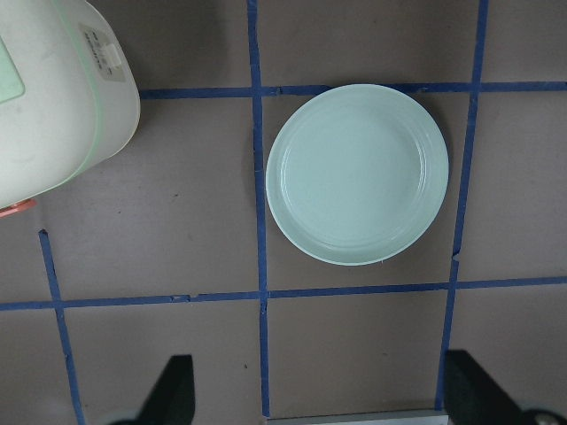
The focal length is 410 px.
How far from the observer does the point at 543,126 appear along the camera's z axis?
0.46 metres

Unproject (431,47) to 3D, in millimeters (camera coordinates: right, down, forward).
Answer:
(153, -173, 430)

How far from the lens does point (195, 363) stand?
52.6cm

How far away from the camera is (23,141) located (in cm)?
26.0

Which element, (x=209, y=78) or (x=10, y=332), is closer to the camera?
(x=209, y=78)

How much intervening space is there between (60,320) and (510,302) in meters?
0.56

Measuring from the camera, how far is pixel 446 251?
49.9cm

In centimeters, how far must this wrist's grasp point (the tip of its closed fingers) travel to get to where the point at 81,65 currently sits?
24.3

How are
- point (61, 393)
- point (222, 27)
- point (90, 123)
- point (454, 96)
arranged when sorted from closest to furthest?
1. point (90, 123)
2. point (222, 27)
3. point (454, 96)
4. point (61, 393)

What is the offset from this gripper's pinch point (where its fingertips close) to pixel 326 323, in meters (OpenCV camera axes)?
(0.040, 0.083, 0.360)

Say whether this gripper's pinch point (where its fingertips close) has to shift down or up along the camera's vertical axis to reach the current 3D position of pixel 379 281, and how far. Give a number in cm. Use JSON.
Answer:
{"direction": "down", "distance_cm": 2.7}

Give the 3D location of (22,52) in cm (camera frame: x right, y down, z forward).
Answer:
(-15.8, -9.6, 24.6)

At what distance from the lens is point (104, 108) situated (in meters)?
0.30

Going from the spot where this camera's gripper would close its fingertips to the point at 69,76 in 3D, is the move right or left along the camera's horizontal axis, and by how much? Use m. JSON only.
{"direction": "left", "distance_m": 0.150}

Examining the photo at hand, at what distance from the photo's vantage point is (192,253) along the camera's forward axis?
48.3cm

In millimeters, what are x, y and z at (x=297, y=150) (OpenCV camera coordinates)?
(13, -67, 441)

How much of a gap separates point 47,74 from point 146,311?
32.3 cm

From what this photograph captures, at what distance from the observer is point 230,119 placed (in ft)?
1.45

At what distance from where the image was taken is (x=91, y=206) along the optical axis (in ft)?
1.51

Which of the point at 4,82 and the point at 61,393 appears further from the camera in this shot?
the point at 61,393

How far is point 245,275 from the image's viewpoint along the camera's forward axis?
1.622 feet

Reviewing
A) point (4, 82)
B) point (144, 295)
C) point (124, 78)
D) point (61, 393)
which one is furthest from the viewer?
point (61, 393)

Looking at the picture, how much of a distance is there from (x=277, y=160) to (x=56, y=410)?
0.44 m

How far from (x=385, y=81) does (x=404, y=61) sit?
1.06 inches

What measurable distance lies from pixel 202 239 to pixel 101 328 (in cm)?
17.2

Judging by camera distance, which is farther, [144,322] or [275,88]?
[144,322]

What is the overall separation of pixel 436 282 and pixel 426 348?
96 millimetres
